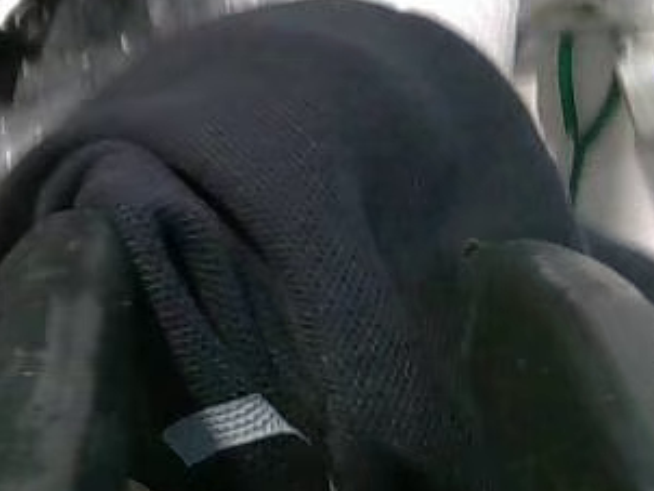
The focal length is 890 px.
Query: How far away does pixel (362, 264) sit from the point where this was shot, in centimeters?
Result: 9.9 centimeters
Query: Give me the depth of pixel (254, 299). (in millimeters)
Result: 96 millimeters
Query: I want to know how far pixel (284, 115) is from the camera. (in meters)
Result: 0.103 meters
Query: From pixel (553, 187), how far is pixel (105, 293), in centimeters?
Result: 7.1 centimeters
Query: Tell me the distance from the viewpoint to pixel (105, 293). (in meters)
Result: 0.082 meters
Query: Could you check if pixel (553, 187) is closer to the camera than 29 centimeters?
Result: yes
